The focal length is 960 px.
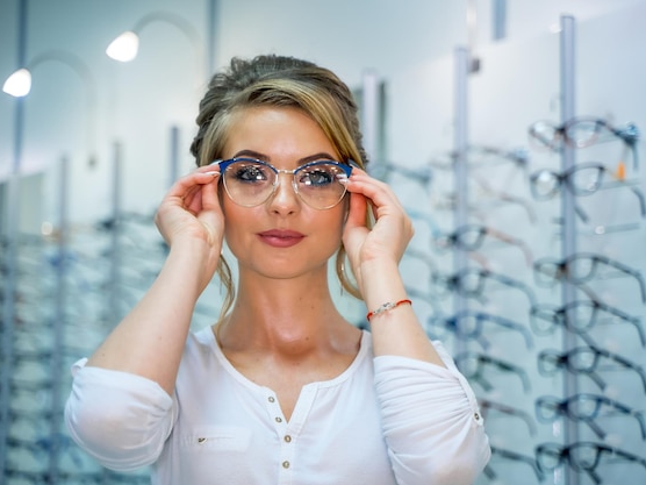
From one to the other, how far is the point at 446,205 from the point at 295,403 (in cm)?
312

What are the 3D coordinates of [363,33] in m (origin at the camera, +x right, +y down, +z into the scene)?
(0.23, -1.21, 5.56)

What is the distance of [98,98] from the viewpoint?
6.77 meters

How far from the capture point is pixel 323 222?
1.94 metres

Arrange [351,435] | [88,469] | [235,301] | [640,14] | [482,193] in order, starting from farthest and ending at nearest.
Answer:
[88,469]
[482,193]
[640,14]
[235,301]
[351,435]

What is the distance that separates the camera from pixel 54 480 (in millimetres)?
6442

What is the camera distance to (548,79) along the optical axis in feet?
14.5

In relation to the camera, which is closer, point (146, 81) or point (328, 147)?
point (328, 147)

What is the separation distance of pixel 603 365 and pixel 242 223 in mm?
2585

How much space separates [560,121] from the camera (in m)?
4.29

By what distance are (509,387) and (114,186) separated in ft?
10.0

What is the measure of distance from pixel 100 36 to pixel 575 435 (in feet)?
14.1

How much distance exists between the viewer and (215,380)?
187cm

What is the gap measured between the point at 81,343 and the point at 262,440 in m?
4.95

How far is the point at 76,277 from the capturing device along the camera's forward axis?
6.71 meters

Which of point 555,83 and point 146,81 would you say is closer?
point 555,83

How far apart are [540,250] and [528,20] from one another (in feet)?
3.97

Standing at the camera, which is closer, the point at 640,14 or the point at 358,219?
the point at 358,219

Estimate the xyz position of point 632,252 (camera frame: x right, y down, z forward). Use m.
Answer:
(1.30, 0.04, 4.00)

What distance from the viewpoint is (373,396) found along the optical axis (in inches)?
73.7

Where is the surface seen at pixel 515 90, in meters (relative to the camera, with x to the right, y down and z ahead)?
(0.93, -0.73, 4.61)

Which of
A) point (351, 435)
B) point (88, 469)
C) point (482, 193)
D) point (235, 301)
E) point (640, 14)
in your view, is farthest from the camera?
point (88, 469)

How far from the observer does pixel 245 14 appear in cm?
629
